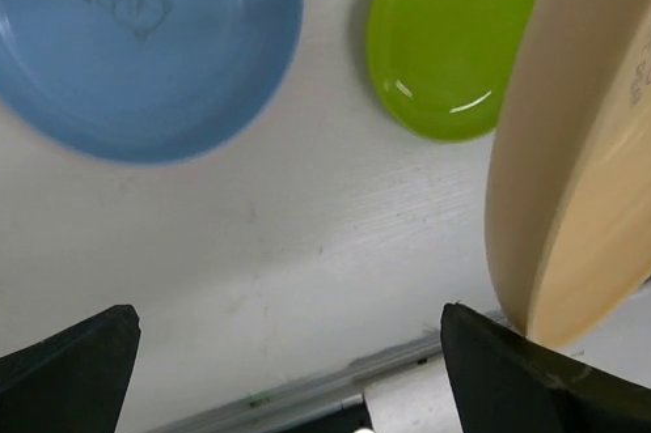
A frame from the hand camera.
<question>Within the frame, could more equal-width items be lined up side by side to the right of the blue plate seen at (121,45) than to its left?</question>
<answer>yes</answer>
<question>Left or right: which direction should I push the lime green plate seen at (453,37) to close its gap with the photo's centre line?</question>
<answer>left</answer>
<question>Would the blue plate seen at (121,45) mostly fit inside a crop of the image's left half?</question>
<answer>yes</answer>
